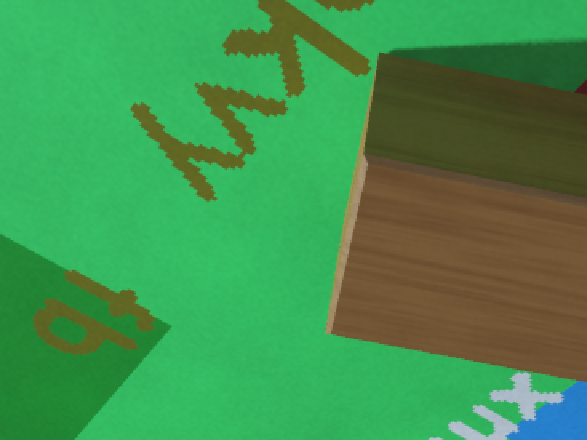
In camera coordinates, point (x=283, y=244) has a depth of 12.2 cm.
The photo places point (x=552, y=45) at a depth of 9.9 cm.
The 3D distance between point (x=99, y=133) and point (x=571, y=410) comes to 8.2 cm.
